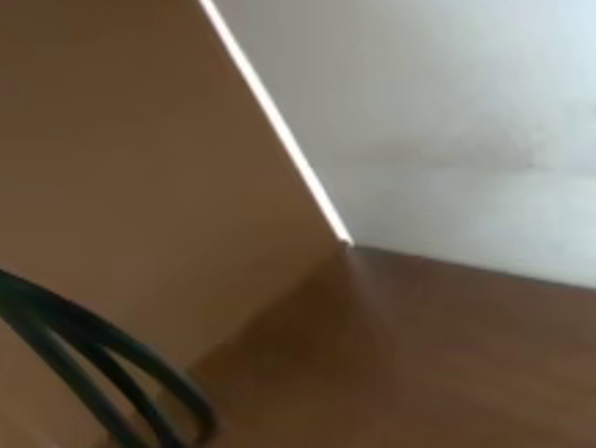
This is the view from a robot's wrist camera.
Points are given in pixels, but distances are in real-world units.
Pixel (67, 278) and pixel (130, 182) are 120mm apart.
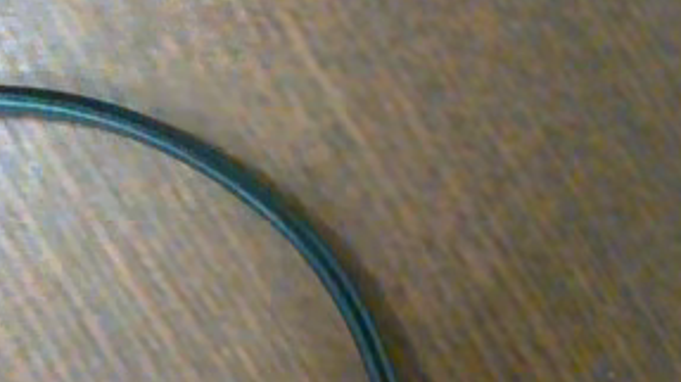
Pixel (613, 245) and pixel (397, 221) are 30mm apart.
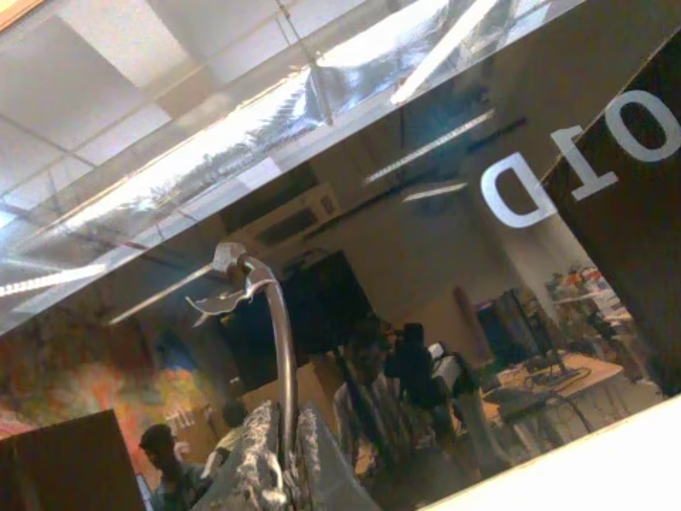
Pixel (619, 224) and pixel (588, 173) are 66mm apart.
